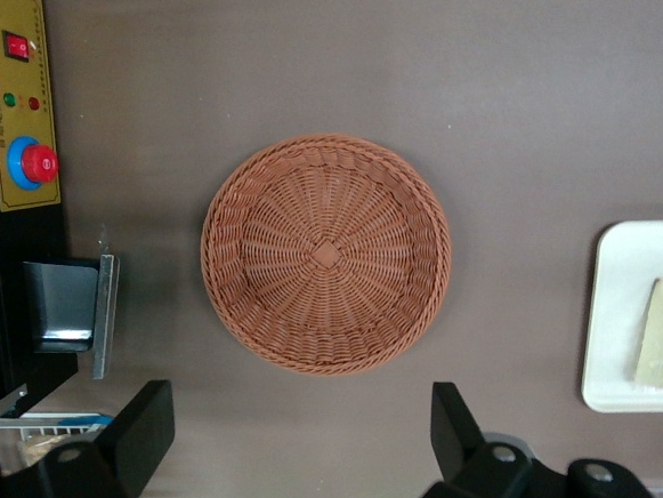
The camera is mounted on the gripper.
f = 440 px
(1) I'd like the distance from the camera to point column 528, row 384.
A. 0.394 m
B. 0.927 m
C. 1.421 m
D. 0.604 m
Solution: D. 0.604 m
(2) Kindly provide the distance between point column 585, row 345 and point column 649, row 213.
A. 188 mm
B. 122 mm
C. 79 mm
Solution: A. 188 mm
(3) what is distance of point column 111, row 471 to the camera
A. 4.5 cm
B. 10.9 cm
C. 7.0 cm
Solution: B. 10.9 cm
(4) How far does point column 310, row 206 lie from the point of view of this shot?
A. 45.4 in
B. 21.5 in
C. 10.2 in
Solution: B. 21.5 in
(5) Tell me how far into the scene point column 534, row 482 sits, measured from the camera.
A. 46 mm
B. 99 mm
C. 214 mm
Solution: B. 99 mm
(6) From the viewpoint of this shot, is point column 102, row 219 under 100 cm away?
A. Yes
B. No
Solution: A. Yes
